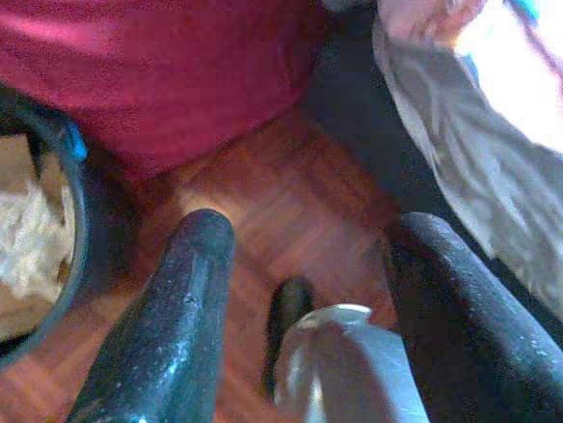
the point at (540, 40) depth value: 254 millimeters
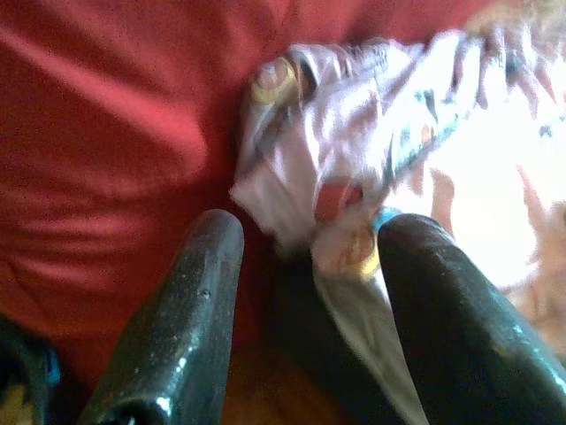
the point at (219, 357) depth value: 67 millimeters
